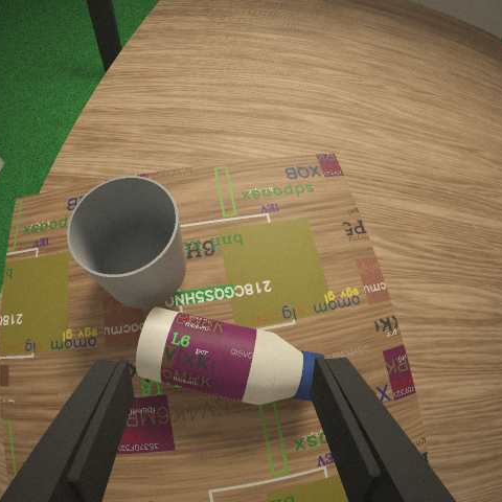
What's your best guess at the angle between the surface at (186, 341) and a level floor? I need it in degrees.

approx. 7°

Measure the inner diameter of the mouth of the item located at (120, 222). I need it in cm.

approx. 6.5 centimetres

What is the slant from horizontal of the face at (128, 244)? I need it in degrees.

approx. 0°

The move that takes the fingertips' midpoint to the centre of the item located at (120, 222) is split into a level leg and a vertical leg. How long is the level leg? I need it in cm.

approx. 10.7 centimetres

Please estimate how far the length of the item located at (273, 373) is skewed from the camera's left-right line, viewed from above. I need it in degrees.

approx. 11°

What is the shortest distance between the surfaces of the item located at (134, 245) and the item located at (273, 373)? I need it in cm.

approx. 0.9 centimetres

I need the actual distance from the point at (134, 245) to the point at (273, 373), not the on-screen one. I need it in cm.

approx. 13.9 centimetres

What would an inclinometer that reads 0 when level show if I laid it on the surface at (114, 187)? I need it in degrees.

approx. 88°

